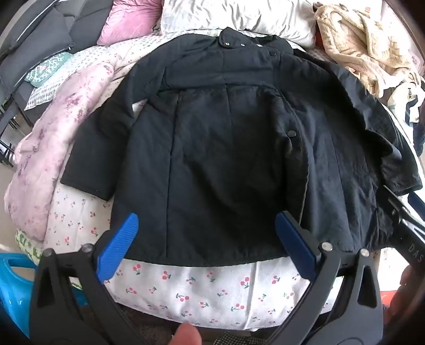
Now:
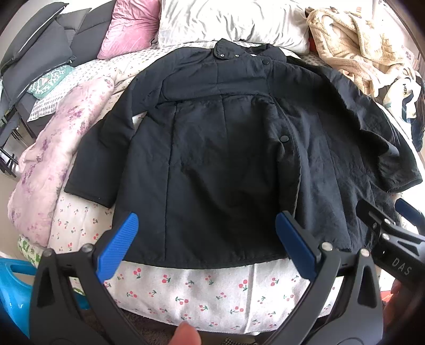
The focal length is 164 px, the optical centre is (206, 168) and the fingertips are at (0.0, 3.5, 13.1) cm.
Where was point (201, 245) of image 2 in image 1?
[204, 242]
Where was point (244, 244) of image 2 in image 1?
[248, 241]
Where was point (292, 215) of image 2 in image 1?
[299, 214]
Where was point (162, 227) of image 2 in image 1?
[164, 222]
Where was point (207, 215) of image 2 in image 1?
[211, 211]
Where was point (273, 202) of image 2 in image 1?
[280, 199]
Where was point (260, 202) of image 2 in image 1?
[267, 198]
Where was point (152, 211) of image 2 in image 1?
[154, 205]
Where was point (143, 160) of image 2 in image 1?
[144, 150]
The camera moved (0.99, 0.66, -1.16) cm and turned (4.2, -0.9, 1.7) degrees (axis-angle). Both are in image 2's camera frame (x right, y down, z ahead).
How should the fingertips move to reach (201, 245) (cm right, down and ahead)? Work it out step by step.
Match in image 1: (204, 242)
Lens distortion: too large to triangulate
Depth by eye: about 19.6 cm
Right of the camera: about -0.7 cm
Down from the camera: about 10.2 cm
Offset = (right, down, depth) - fingertips = (-0.7, 10.2, 19.6) - (0.0, 3.5, 13.1) = (-0.7, 6.7, 6.5) cm
If I closed now, would that point be between the fingertips? no
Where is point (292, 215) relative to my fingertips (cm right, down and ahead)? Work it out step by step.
Match in image 1: (299, 214)
Lens distortion: too large to triangulate
Depth by eye: about 15.8 cm
Right of the camera: about 9.6 cm
Down from the camera: about 5.2 cm
Offset = (right, down, depth) - fingertips = (9.6, 5.2, 15.8) - (0.0, 3.5, 13.1) = (9.6, 1.7, 2.7) cm
If I closed now, would that point be between the fingertips? no
